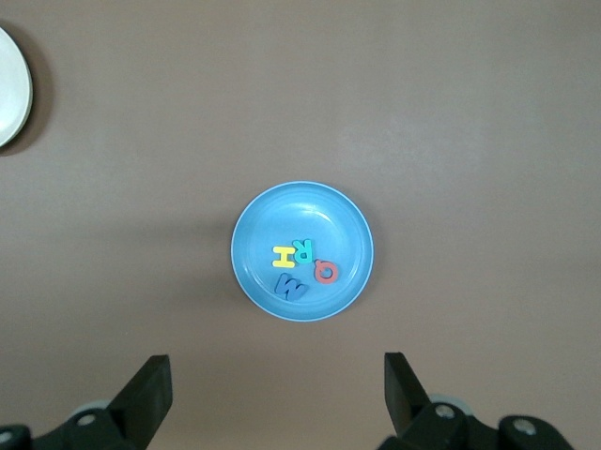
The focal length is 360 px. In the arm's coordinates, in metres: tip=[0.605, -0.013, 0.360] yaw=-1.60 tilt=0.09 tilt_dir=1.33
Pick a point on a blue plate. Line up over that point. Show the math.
Blue plate: at (303, 227)
Where the gripper would land: (315, 244)
Offset right in the image ~ -0.017 m
Offset up in the image ~ 0.024 m
Image right, in the arm's axes = (cos(yaw), sin(yaw)) = (cos(-1.60), sin(-1.60)) = (-0.029, -1.000)
Image up, in the arm's axes = (-sin(yaw), cos(yaw)) = (1.000, -0.029)
Move = offset right * image right + offset up * image up = -0.017 * (-0.029, -1.000) + 0.024 * (1.000, -0.029) = (0.024, 0.016) m
Target = tip + move = (0.605, -0.013) + (0.024, 0.016) = (0.629, 0.003) m
Distance to move = sqrt(0.024**2 + 0.016**2) = 0.029 m
Lined up before the move (within 0.02 m)? 0.029 >= 0.02, so no
